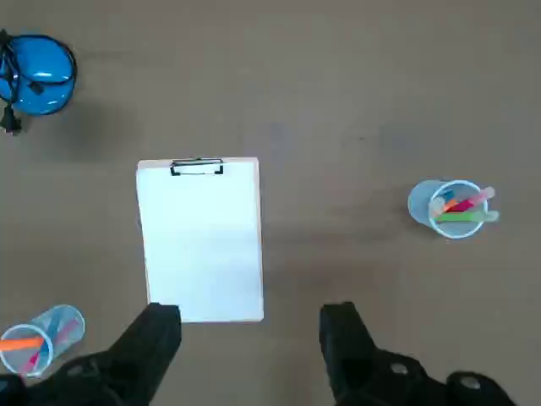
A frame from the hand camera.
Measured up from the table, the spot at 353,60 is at 0 millimetres.
